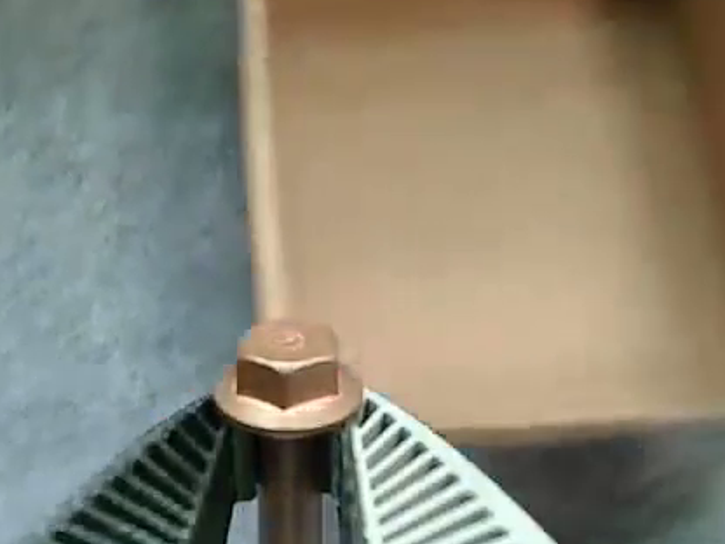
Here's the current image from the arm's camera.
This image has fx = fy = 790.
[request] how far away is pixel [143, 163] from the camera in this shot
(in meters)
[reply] Its depth is about 0.283 m.
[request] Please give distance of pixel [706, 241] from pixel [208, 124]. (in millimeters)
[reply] That's roughly 186 mm.
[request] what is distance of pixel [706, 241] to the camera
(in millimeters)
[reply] Estimated at 295 mm.
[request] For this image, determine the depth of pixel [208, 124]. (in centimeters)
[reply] I'd say 29.3 cm.
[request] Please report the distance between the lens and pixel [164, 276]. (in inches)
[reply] About 10.6 in from the camera.
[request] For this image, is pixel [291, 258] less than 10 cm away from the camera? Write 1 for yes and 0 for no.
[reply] 0
